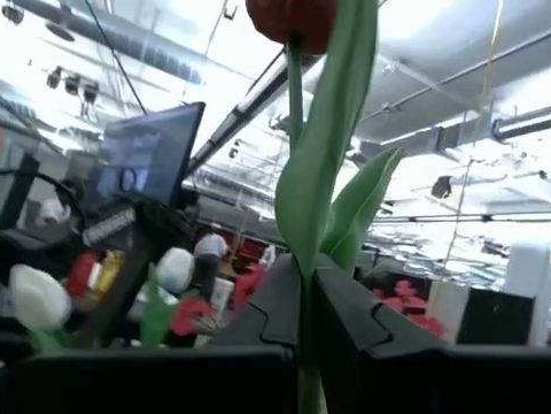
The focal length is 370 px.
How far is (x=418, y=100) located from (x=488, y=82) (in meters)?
0.730

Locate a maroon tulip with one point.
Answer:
[292, 17]

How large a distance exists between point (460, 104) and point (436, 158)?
0.784 metres

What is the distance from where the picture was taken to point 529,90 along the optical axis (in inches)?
121.75

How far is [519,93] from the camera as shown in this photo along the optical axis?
3.167 m

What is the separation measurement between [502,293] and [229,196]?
4046 millimetres

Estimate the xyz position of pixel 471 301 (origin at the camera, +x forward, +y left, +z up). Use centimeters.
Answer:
(542.7, -285.9, -138.5)

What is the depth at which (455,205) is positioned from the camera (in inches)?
191.96

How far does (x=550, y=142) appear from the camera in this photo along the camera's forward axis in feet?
11.558

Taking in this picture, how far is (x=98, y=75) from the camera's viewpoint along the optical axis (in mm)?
4696

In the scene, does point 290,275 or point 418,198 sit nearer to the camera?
point 290,275

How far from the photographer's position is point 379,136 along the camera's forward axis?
188.11 inches

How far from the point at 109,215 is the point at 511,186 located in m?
4.734

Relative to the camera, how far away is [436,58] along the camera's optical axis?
3148 millimetres

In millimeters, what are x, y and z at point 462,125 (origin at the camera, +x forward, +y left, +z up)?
(3798, -1901, 825)

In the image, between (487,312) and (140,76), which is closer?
(140,76)

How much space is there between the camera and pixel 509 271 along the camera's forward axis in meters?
5.163
